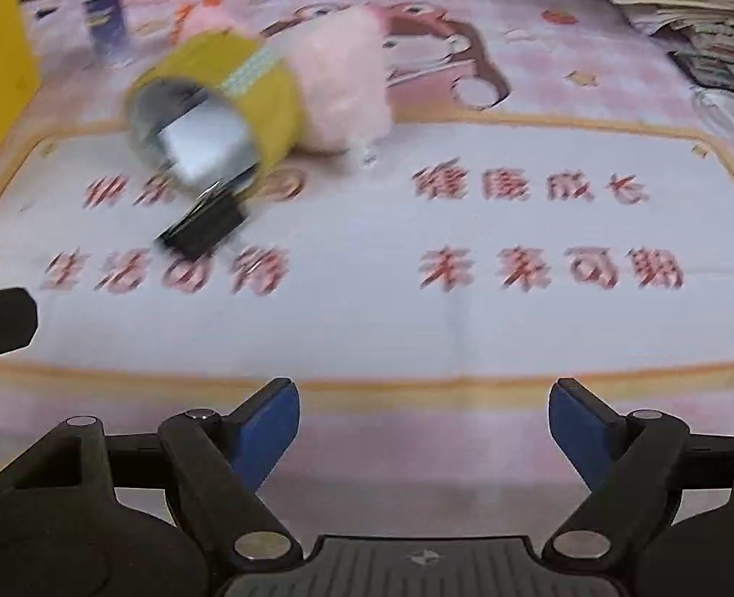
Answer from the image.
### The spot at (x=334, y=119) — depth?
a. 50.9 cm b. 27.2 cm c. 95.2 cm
b

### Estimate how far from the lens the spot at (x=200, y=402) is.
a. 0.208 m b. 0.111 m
a

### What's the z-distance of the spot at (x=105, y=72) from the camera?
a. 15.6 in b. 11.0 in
a

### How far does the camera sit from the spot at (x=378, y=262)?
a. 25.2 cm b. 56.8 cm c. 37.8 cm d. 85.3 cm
a

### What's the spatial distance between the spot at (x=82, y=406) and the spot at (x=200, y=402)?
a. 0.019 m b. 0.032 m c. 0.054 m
c

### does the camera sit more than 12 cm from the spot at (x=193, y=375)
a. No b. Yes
b

